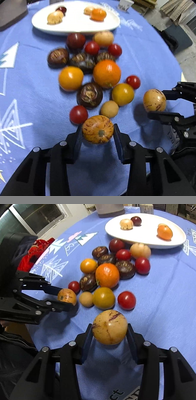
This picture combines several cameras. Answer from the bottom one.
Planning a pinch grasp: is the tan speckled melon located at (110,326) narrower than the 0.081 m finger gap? yes
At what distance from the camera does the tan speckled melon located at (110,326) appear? 96 mm, roughly.
